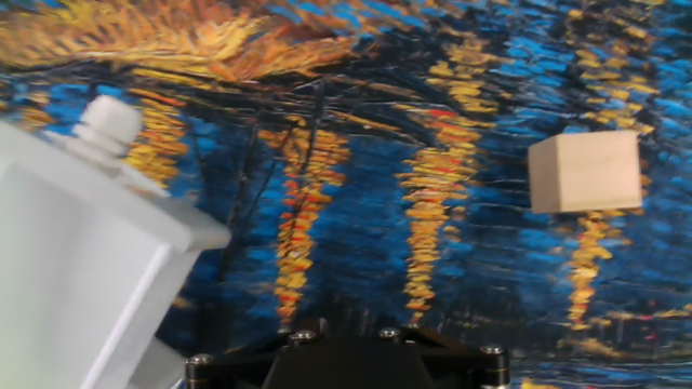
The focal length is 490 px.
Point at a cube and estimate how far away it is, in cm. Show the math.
Position in the image: (582, 163)
Endpoints: (581, 133), (587, 210)
Size in pixels = √((587 − 581)² + (210 − 133)²) = 77 px
Real size ≈ 6.0 cm
Distance from the camera = focal length × real size / size in pixels = 490 × 6.0 / 77 = 38.2 cm
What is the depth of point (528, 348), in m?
0.429
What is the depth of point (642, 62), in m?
0.440
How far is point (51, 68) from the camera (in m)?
0.440
